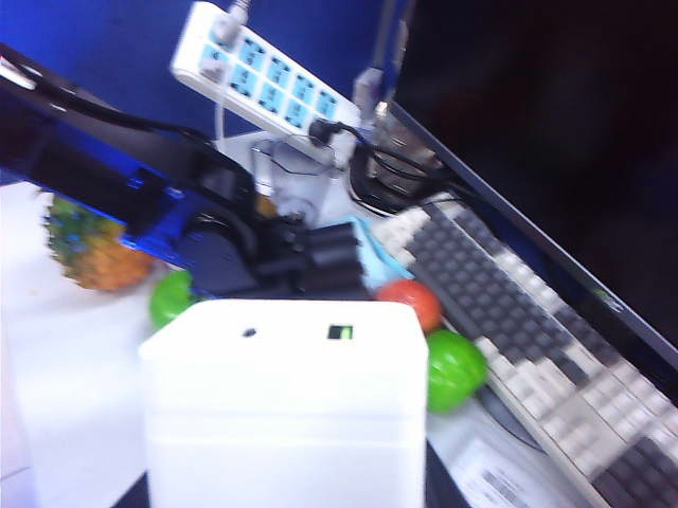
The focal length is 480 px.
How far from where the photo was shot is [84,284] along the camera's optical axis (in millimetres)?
514

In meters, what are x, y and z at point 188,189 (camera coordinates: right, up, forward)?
(-0.083, 0.033, 0.253)

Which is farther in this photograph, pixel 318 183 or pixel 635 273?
pixel 318 183

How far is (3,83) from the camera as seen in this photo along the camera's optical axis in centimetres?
21.8

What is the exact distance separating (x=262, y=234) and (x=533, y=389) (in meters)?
0.330

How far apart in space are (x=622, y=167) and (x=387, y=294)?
9.74 inches

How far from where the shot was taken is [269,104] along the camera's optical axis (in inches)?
24.76

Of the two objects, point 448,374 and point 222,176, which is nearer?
point 222,176

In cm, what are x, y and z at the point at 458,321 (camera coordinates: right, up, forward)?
(12.3, -7.5, 52.6)

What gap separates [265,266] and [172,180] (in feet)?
0.258

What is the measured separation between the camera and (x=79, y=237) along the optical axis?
0.459m

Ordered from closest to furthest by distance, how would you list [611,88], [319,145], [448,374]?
[611,88]
[448,374]
[319,145]

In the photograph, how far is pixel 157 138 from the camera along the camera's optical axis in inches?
10.46

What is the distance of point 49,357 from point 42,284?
0.310 feet

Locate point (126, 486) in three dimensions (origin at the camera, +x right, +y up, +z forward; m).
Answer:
(-0.188, -0.201, 0.416)

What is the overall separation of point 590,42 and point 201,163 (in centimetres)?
27.2

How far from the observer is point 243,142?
744 millimetres

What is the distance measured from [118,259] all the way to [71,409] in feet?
0.483

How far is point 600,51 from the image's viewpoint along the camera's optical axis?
12.93 inches

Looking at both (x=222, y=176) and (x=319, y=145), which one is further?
(x=319, y=145)

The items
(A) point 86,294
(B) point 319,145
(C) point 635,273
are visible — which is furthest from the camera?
(B) point 319,145

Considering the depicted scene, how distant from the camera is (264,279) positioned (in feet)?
1.005

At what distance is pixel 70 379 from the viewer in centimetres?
46.8
